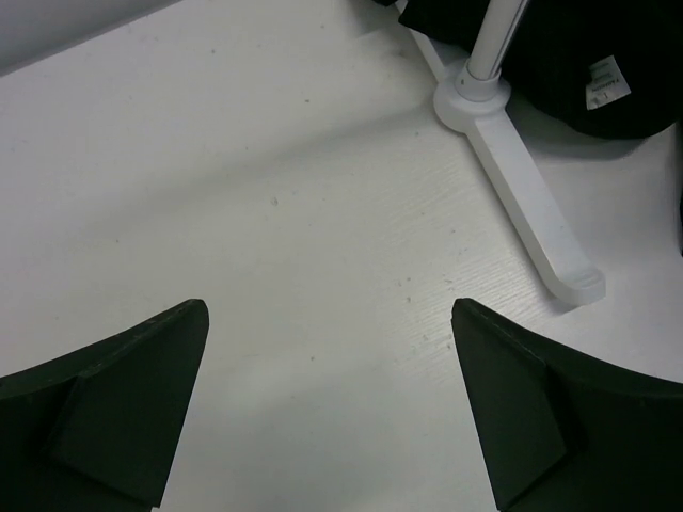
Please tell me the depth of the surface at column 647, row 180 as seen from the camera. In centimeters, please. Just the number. 32.4
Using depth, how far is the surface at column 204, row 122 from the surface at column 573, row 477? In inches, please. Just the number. 14.7
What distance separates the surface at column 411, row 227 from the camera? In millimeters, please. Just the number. 329
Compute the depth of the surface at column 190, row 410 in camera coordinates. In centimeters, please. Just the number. 30.7
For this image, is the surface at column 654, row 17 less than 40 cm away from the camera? yep
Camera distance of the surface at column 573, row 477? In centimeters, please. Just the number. 7.4
